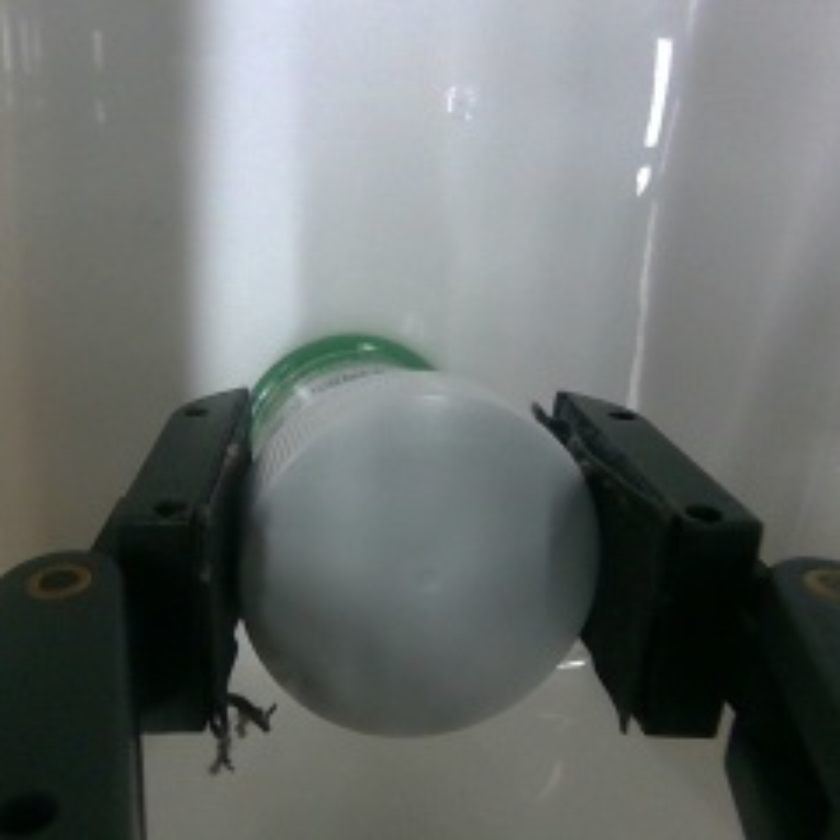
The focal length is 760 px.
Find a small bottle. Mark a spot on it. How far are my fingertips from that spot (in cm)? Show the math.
Where the fingertips would meet: at (384, 463), depth ≈ 11.2 cm
Small bottle: at (421, 568), depth ≈ 8.3 cm
Forward = object depth − fingertip depth = 8.3 − 11.2 = -2.9 cm
Right of the fingertips ≈ 0.2 cm
Down from the fingertips ≈ 1.0 cm
Distance = √(forward² + right² + down²) = √((-2.9)² + 0.2² + 1.0²) = 3.1 cm
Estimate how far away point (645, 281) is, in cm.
13.5
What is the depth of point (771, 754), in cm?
6.6
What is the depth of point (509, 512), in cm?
8.3
